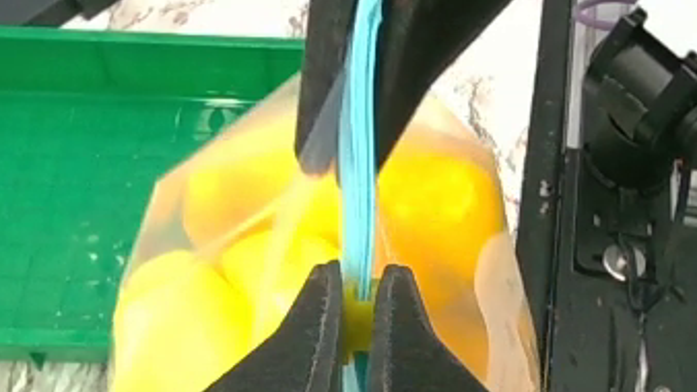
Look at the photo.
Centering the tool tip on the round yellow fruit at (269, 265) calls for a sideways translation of 1 inch left.
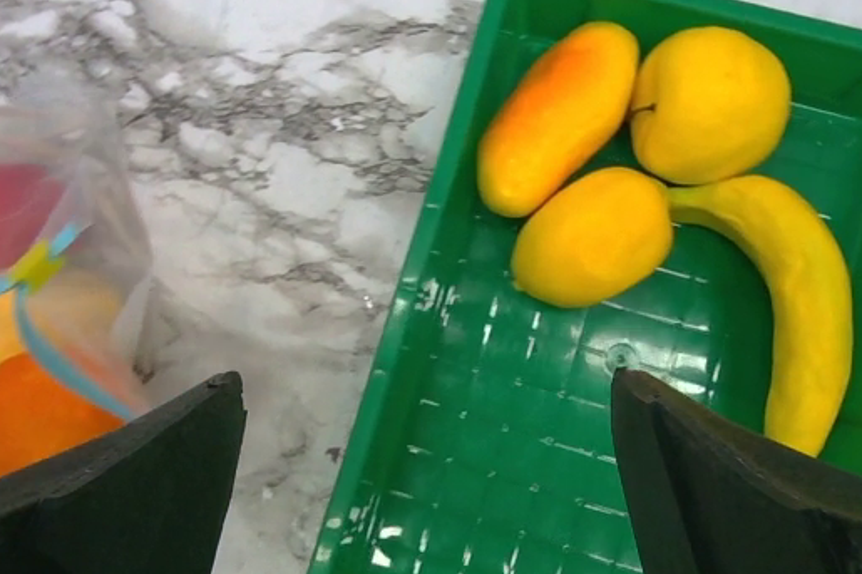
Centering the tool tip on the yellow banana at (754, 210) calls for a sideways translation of 6 inches right.
